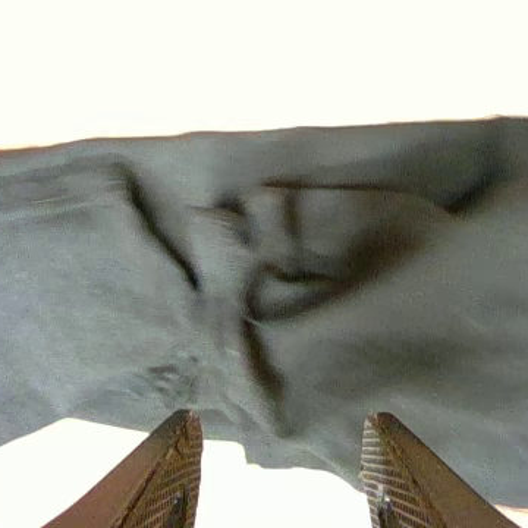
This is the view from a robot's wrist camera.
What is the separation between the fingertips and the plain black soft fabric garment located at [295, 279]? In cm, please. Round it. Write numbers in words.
Fifteen centimetres
